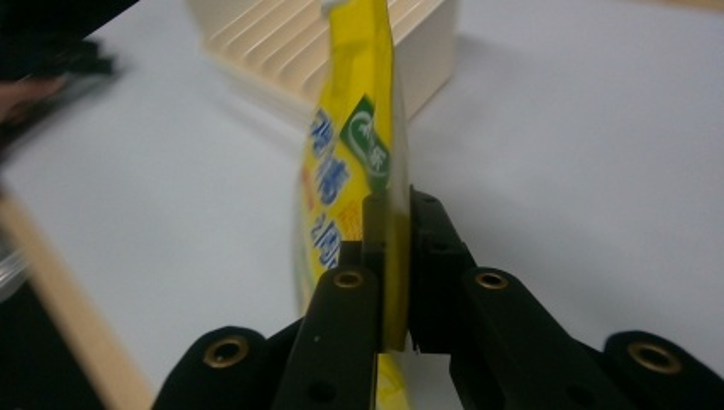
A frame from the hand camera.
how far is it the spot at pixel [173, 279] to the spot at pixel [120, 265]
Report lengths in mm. 57 mm
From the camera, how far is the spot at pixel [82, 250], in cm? 32.4 cm
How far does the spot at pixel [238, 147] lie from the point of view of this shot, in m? 0.351 m
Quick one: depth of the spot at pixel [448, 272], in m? 0.077 m
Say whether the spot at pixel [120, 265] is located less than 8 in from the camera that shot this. nope
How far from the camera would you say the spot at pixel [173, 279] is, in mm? 288 mm
